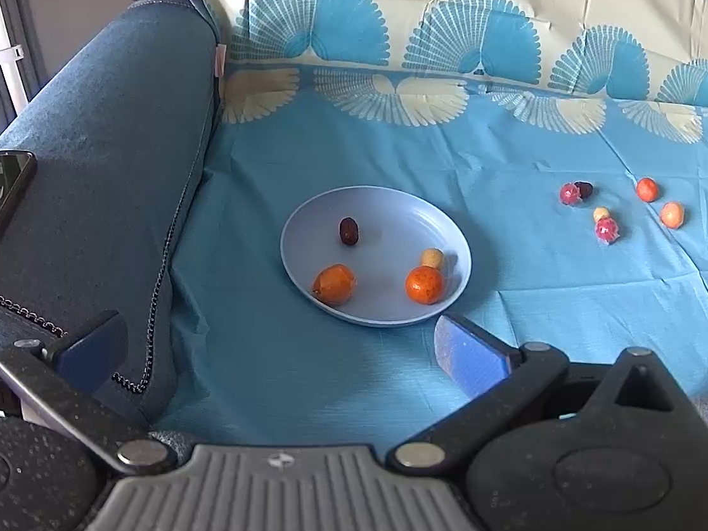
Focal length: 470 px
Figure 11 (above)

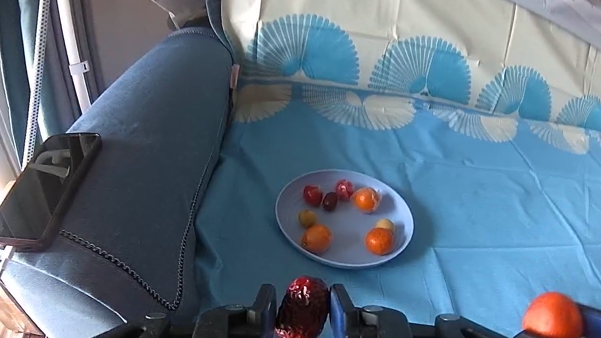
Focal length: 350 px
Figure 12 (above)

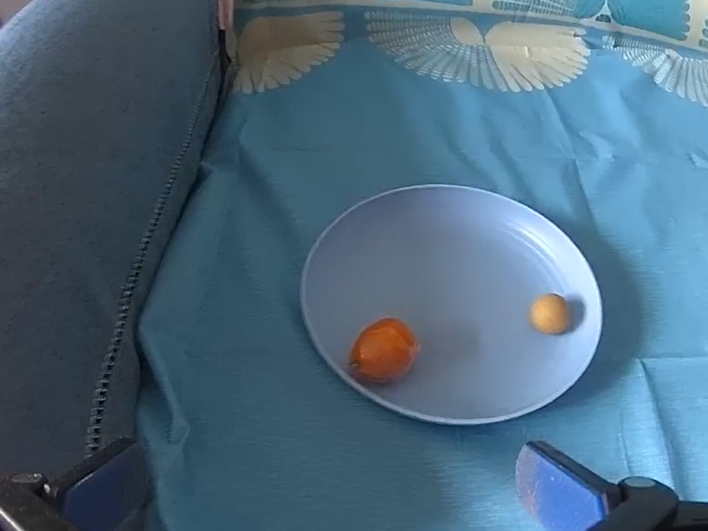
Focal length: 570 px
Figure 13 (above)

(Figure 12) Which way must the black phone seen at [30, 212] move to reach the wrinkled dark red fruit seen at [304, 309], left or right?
Right.
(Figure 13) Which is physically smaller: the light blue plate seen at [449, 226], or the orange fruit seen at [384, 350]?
The orange fruit.
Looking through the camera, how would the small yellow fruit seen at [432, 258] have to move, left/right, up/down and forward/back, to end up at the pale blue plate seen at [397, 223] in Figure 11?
2.3 centimeters left, then 3.3 centimeters up, then 6.4 centimeters forward.
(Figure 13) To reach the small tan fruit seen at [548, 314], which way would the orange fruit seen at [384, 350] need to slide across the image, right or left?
Right.
